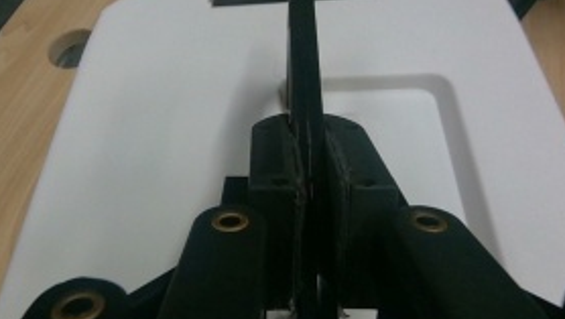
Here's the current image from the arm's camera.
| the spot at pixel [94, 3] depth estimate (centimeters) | 43 |
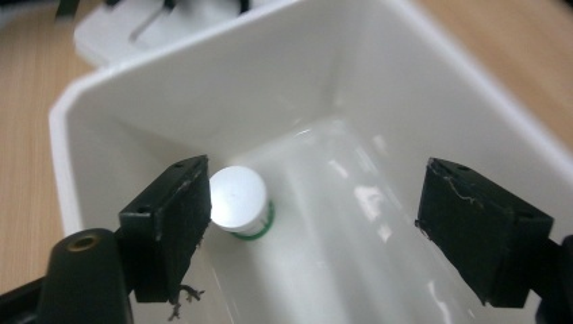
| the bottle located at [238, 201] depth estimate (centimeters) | 18 |
